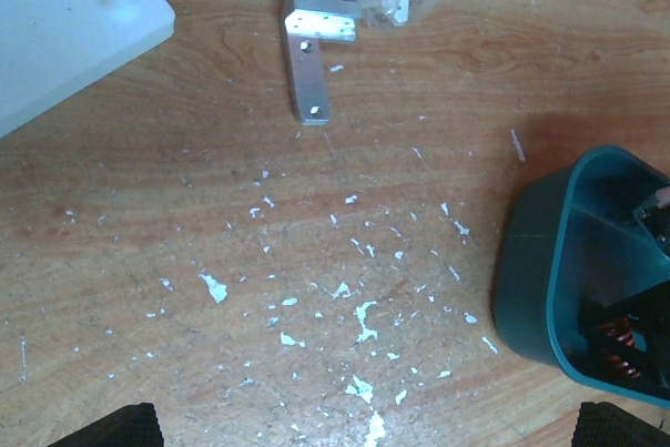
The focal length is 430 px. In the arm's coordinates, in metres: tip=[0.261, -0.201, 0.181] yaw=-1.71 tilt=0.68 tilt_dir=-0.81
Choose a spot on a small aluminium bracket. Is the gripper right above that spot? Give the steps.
Small aluminium bracket: at (312, 21)
Going straight down, the gripper lands at: (234, 350)
Error right in the picture ≈ 0.037 m
Error up in the picture ≈ 0.194 m
Picture right, in the arm's axes = (cos(yaw), sin(yaw)) = (cos(-1.71), sin(-1.71)) = (-0.139, -0.990)
Picture up, in the arm's axes = (-sin(yaw), cos(yaw)) = (0.990, -0.139)
Move = error right × picture right + error up × picture up = 0.037 × (-0.139, -0.990) + 0.194 × (0.990, -0.139) = (0.187, -0.064) m
Goal = tip + move = (0.261, -0.201) + (0.187, -0.064) = (0.448, -0.265) m
Length of the move = √(0.187² + (-0.064)²) = 0.198 m
Lined up (within 0.02 m)? 0.198 ≥ 0.02, so no
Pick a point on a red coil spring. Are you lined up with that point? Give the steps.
Red coil spring: at (617, 329)
Going straight down, the gripper lands at: (234, 350)
Error right in the picture ≈ 0.292 m
Error up in the picture ≈ 0.003 m
Picture right, in the arm's axes = (cos(yaw), sin(yaw)) = (cos(-1.71), sin(-1.71)) = (-0.139, -0.990)
Picture up, in the arm's axes = (-sin(yaw), cos(yaw)) = (0.990, -0.139)
Move = error right × picture right + error up × picture up = 0.292 × (-0.139, -0.990) + 0.003 × (0.990, -0.139) = (-0.038, -0.289) m
Goal = tip + move = (0.261, -0.201) + (-0.038, -0.289) = (0.223, -0.490) m
Length of the move = √((-0.038)² + (-0.289)²) = 0.291 m
Lined up (within 0.02 m)? 0.291 ≥ 0.02, so no
